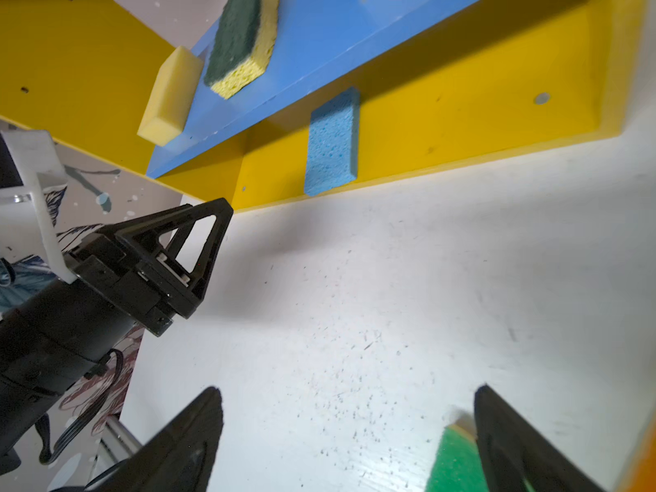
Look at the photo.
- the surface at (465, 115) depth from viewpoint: 0.242 meters
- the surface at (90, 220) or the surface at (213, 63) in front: the surface at (213, 63)
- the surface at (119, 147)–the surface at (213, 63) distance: 0.233 meters
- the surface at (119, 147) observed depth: 0.394 meters
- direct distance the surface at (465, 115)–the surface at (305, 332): 0.265 meters
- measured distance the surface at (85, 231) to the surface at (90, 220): 0.024 meters
